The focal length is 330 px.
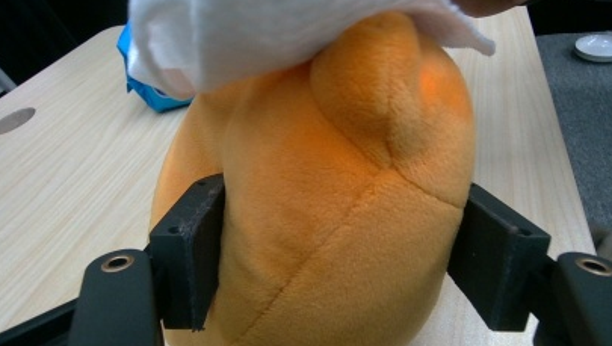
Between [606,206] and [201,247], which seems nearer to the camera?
[201,247]

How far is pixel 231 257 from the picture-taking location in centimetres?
7.7

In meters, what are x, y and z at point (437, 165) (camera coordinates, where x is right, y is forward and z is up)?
(0.027, 0.067, 0.002)

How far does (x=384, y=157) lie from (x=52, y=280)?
8.98 inches

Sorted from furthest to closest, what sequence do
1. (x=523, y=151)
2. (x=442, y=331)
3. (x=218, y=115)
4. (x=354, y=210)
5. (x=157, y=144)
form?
(x=157, y=144), (x=523, y=151), (x=442, y=331), (x=218, y=115), (x=354, y=210)

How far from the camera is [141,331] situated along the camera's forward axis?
1.90 inches

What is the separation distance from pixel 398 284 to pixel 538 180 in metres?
0.160

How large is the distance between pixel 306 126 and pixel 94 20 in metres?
1.408

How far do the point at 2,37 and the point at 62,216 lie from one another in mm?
1766

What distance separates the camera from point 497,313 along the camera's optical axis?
74mm

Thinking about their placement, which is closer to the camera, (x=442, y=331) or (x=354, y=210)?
(x=354, y=210)

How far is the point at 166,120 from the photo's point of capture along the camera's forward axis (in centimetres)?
30.1

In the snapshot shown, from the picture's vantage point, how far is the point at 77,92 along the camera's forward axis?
0.382m

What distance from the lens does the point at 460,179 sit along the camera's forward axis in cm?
7.2

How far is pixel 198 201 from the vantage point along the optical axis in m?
0.078

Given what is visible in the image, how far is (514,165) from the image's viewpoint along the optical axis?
194 millimetres

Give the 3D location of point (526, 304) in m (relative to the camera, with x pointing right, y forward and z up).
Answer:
(0.048, 0.072, -0.029)
